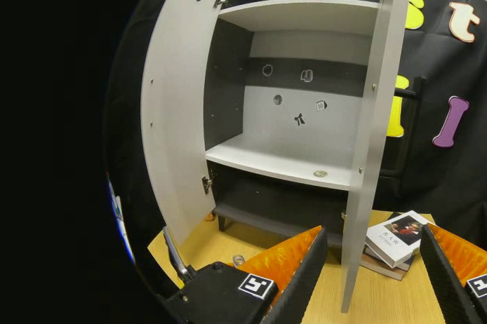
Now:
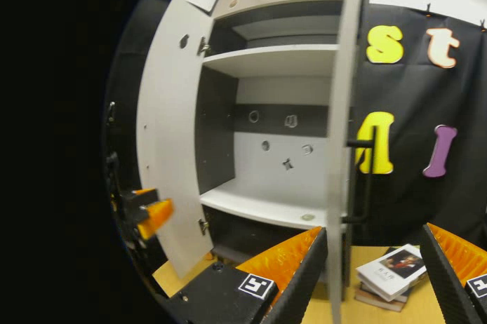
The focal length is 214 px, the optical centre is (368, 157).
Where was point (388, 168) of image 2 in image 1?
[399, 132]
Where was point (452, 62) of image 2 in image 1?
[472, 37]
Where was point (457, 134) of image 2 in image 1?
[469, 108]
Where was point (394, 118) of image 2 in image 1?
[409, 83]
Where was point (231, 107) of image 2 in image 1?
[243, 60]
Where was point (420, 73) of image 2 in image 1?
[439, 43]
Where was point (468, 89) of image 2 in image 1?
[484, 66]
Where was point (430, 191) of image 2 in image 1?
[436, 161]
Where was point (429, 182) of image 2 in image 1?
[437, 151]
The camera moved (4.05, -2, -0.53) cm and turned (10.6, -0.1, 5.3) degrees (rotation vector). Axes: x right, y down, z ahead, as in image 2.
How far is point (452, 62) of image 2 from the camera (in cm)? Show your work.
In image 1: (472, 37)
Lens distortion: too large to triangulate
Depth by eye ≈ 94.0 cm
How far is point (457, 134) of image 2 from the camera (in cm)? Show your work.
In image 1: (469, 108)
Lens distortion: too large to triangulate
Depth by eye ≈ 101.8 cm
